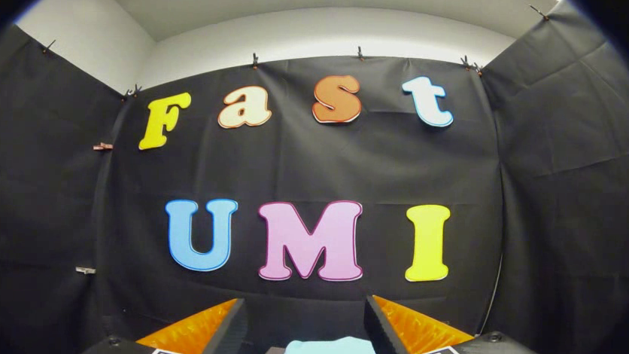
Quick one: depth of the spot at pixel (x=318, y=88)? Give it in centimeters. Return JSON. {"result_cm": 100}
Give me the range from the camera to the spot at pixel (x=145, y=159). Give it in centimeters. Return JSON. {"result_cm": 99}
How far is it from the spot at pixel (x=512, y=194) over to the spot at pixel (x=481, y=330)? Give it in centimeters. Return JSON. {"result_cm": 62}
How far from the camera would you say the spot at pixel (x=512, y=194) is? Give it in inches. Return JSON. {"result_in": 29}
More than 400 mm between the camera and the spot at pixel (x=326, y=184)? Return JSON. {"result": true}
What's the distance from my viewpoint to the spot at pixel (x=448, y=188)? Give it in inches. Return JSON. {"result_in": 32}
